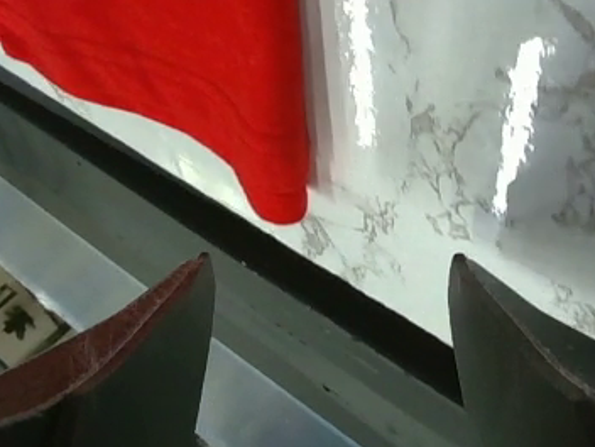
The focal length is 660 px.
Of the pair pixel (587, 286) and pixel (507, 324), the one farther out is pixel (587, 286).
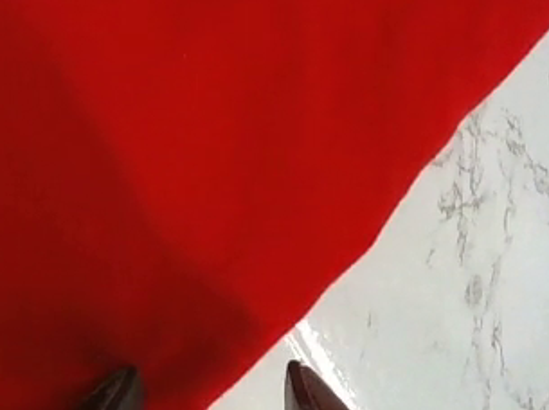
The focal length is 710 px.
Of the pair pixel (6, 338) and pixel (294, 209), the one farther out is pixel (294, 209).
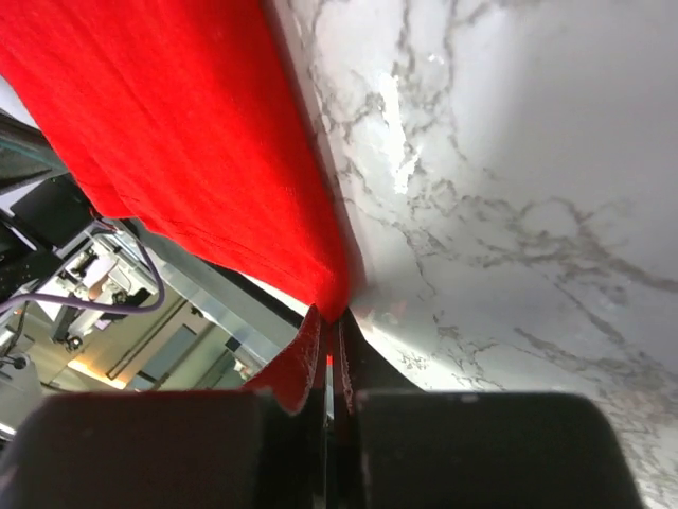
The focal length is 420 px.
Of the pair pixel (463, 321) and pixel (423, 175), the one farther out is pixel (463, 321).
